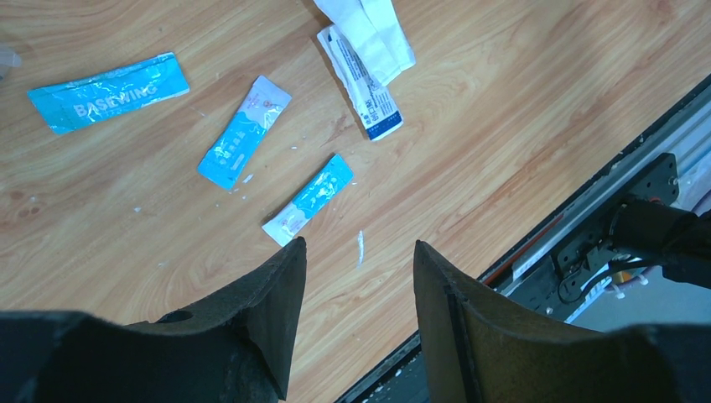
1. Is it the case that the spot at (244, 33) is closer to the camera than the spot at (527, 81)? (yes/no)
yes
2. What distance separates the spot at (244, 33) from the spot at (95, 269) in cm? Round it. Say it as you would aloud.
eighteen centimetres
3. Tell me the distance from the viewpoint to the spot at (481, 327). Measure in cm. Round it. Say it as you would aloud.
seven centimetres
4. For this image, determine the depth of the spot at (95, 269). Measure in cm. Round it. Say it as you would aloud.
twenty-three centimetres
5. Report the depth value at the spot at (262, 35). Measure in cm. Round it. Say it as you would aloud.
twenty-three centimetres
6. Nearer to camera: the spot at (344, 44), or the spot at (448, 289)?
the spot at (448, 289)
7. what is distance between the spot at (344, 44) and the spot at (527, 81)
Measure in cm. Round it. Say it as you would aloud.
eighteen centimetres
